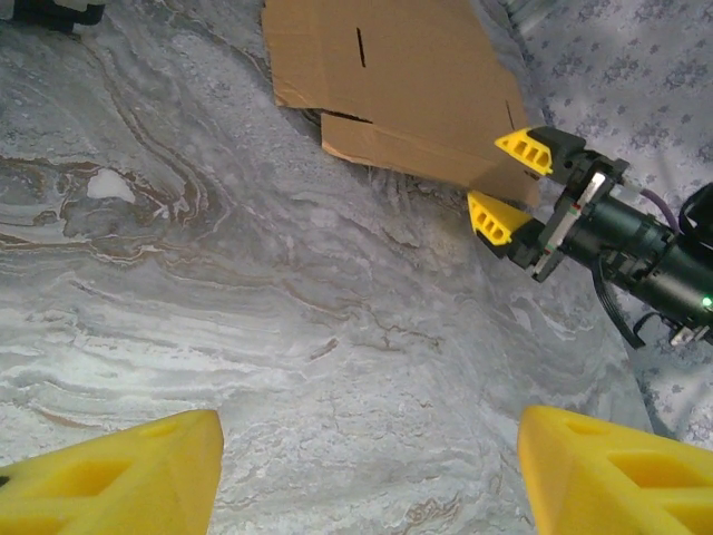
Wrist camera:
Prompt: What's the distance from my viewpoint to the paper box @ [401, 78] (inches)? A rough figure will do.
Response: 16

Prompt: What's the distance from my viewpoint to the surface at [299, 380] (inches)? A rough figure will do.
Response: 10

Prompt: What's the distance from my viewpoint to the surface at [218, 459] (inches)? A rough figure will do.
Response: 4

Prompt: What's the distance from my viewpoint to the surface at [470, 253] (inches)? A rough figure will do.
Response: 16

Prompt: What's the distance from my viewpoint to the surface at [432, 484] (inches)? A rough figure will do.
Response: 11

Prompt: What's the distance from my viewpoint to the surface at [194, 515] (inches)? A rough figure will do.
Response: 3

